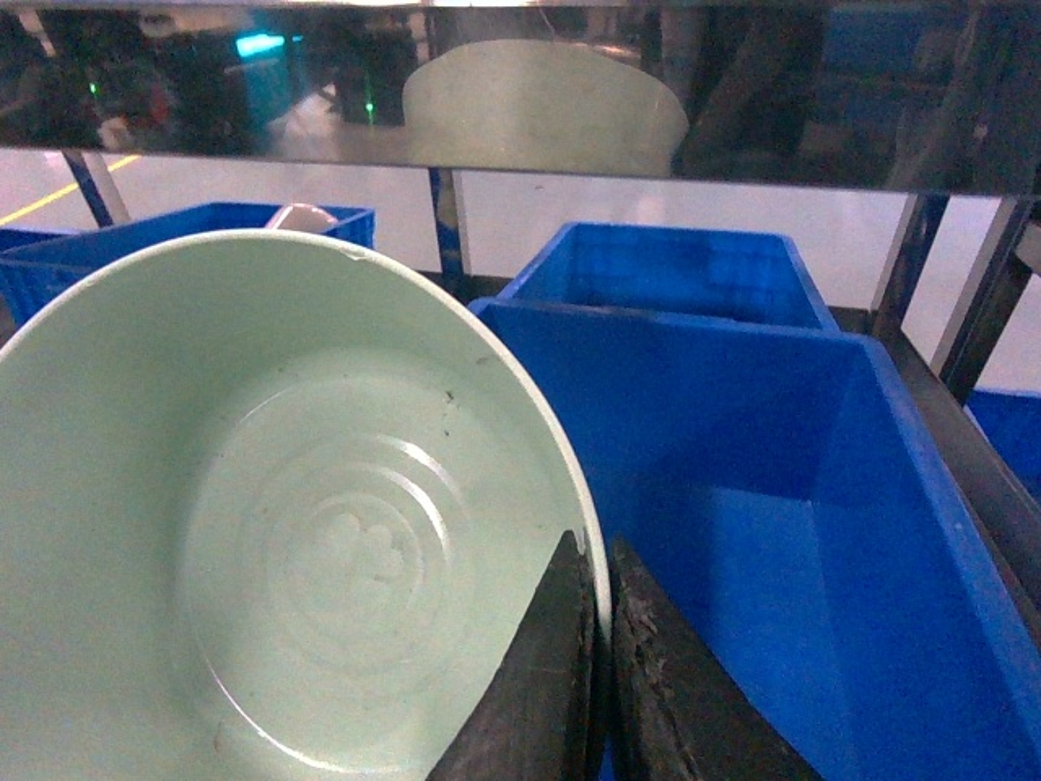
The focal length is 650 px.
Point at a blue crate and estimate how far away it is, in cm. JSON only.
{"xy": [745, 277], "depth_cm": 95.9}
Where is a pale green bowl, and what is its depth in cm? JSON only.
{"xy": [290, 488], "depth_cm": 14.1}
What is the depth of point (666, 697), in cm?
6.8
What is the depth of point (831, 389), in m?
0.559
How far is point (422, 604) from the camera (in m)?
0.134
